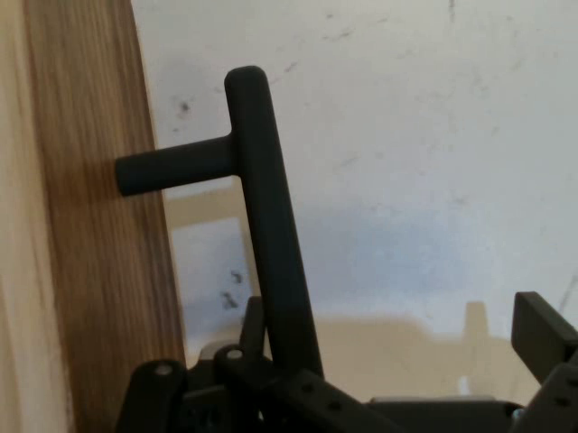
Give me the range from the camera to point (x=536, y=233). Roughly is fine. 24 cm
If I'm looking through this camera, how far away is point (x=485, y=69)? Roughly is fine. 25 cm
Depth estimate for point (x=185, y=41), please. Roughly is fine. 26 cm
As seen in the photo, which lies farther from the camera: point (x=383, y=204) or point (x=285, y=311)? point (x=383, y=204)
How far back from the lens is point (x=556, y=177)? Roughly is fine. 24 cm
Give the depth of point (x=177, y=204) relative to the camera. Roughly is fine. 25 cm
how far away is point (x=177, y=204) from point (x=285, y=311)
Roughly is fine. 11 cm
